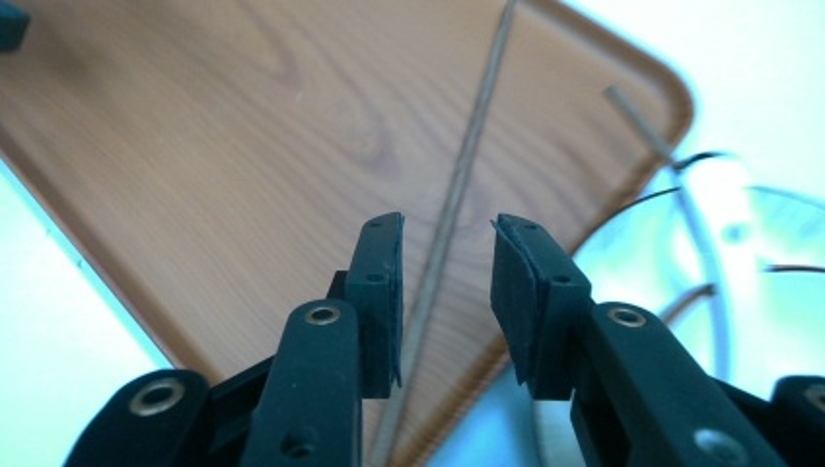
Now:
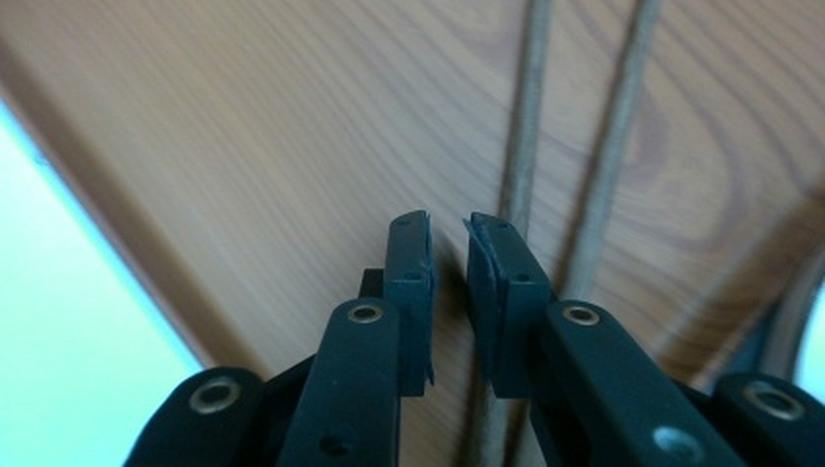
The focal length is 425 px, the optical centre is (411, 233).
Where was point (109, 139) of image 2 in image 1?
[123, 245]
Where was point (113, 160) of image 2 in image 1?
[125, 258]
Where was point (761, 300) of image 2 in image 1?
hidden
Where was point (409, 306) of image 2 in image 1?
on the gripper
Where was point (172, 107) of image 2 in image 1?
[163, 222]
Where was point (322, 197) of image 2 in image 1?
[260, 268]
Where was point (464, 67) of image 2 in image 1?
[353, 176]
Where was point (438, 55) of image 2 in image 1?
[336, 171]
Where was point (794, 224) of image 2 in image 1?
hidden
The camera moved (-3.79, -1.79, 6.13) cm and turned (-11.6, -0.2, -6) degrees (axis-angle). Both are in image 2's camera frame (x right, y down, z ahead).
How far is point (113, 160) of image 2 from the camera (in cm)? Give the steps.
Same point in image 1: (125, 258)
Lens distortion: small
Without the rotation = (125, 258) rotated by (11.6, 0.2, 6) degrees = (126, 141)
Disparity in y = 141 - 160 = -19 px
Pixels from centre = 141 - 233 = -92 px
Depth = (focal length * move down - pixels from centre * move ahead) / disparity = (425 * (-1.79) - (-92) * 6.13) / (-19) = (-760.75 - (-563.96)) / (-19) = -196.79 / (-19) = 10.4 cm
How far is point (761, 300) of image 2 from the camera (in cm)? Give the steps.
Same point in image 1: hidden, so can't triangulate
Depth by eye ≈ 11.1 cm
